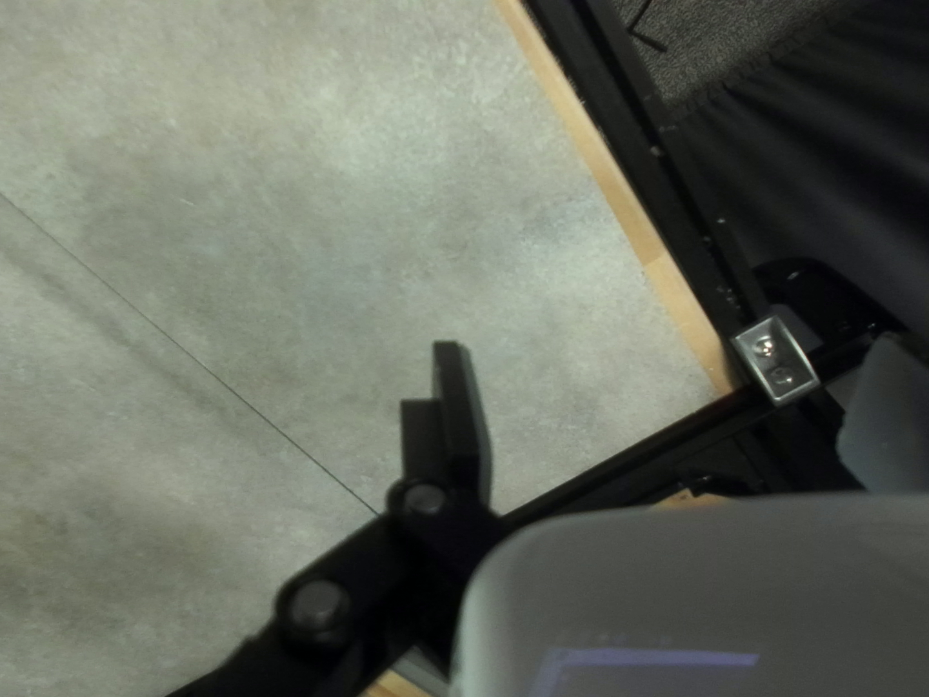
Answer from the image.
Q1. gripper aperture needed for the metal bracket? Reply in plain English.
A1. Somewhere near 2.1 cm.

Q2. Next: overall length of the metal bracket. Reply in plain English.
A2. 3.4 cm, roughly.

